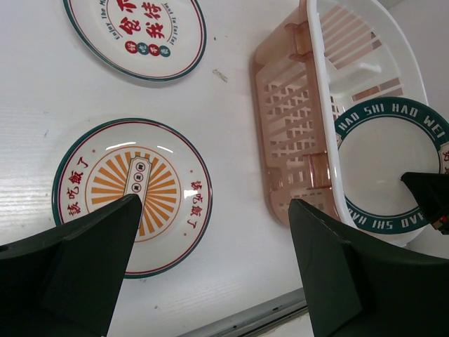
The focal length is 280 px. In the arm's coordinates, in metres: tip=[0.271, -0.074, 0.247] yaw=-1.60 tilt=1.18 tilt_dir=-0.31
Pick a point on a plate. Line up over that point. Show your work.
Plate: at (137, 156)
Going straight down, the gripper lands at: (116, 217)
Offset right in the image ≈ 0.020 m
Offset up in the image ≈ 0.081 m
Image right, in the arm's axes = (cos(yaw), sin(yaw)) = (cos(-1.60), sin(-1.60)) = (-0.029, -1.000)
Image up, in the arm's axes = (-sin(yaw), cos(yaw)) = (1.000, -0.029)
Move = offset right · image right + offset up · image up = 0.020 · (-0.029, -1.000) + 0.081 · (1.000, -0.029) = (0.080, -0.022) m
New position = tip + move = (0.271, -0.074) + (0.080, -0.022) = (0.351, -0.096) m
Length of the move = √(0.080² + (-0.022)²) = 0.083 m
Lined up already (within 0.02 m)? 0.083 ≥ 0.02, so no
